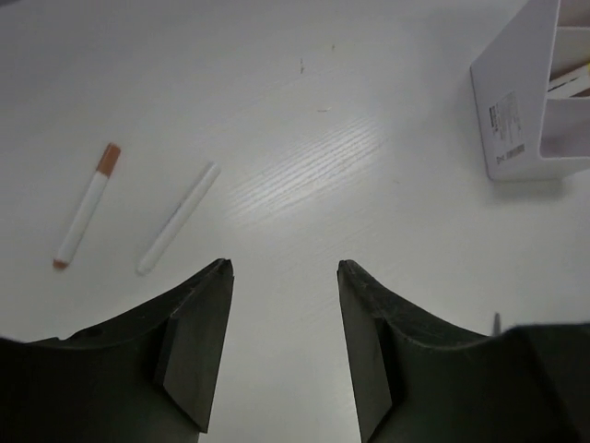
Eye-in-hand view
i need the depth for the surface at (36,55)
In centimeters, please. roughly 35.0 centimeters
The surface at (226,29) and the surface at (55,274): which is further from the camera? the surface at (226,29)
The surface at (359,179): more than 20 centimeters from the lens or not? yes
depth from camera for the surface at (117,205)
In centimeters, please. roughly 33.4 centimeters
Check whether the distance from the camera to the surface at (303,376) is below 80 centimeters. yes
Are the camera and the surface at (88,31) separated by more than 20 centimeters? yes
The surface at (36,55) and the surface at (226,29): distance (centimeters)? roughly 18.7 centimeters
what's the real distance the surface at (117,205) to the surface at (303,376)
In centimeters, please. roughly 23.3 centimeters
